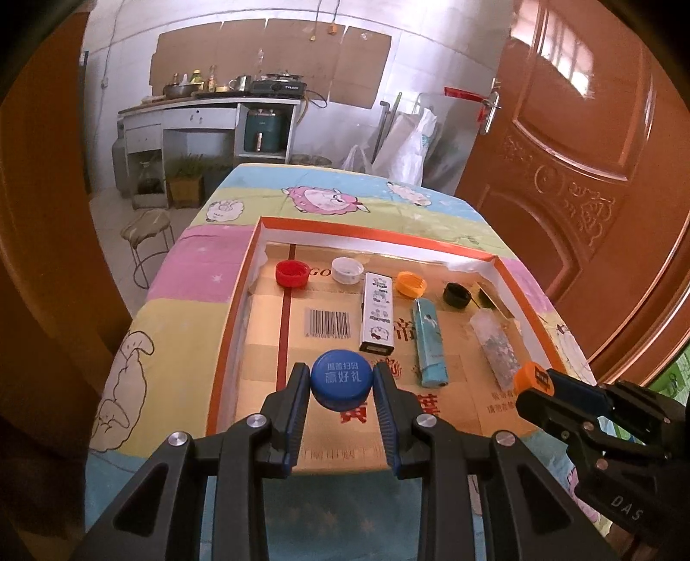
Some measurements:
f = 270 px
Tell me the distance from the camera to the surface at <169, 269>. 21.8 cm
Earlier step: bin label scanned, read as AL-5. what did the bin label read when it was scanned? The bin label read AL-5.
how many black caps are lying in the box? just one
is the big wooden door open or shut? open
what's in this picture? A gripper holds a blue cap over a shallow cardboard box containing coloured caps and small packets, on a table with a cartoon-print cloth in a room with a wooden door.
What depth would a depth sensor at the camera report for the white printed box at <377, 319>? 20.4 cm
Work out how far the white cap at <347, 271> is from the camera's viewpoint. 24.7 cm
What is the distance between the camera and the point at <429, 343>? 19.9 cm
